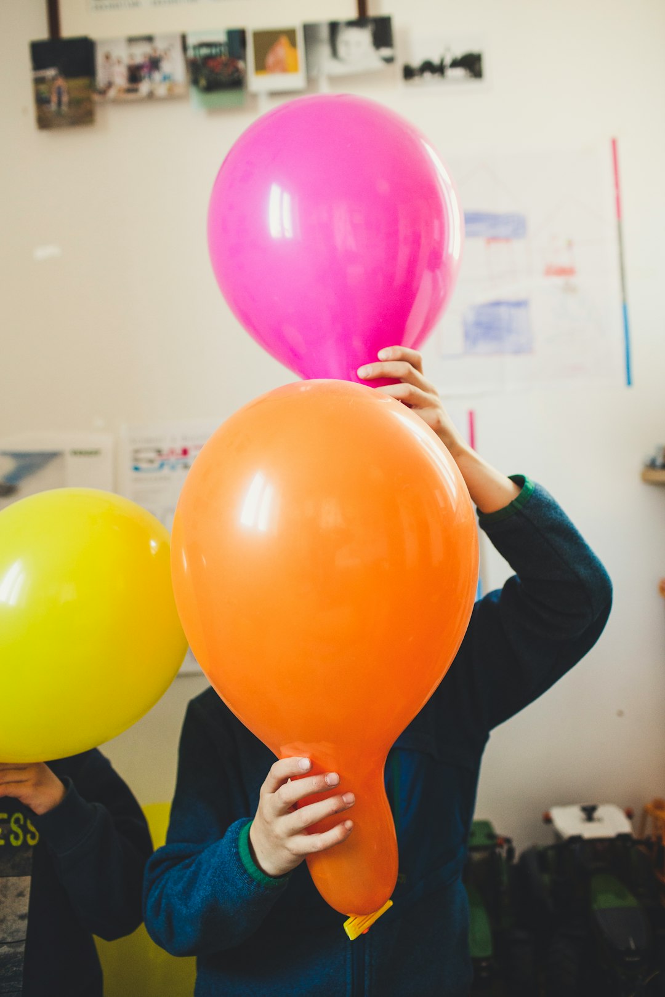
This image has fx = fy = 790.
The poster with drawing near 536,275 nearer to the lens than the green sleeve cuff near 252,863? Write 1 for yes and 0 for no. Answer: 0
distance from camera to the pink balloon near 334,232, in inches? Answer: About 23.6in.
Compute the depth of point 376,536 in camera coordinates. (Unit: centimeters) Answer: 47.7cm from the camera.
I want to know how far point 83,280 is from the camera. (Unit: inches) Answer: Approximately 52.3in.
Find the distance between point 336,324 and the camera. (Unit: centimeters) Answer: Somewhere near 61.2cm.
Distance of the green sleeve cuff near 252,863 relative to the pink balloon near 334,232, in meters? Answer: Roughly 0.487m in a straight line.
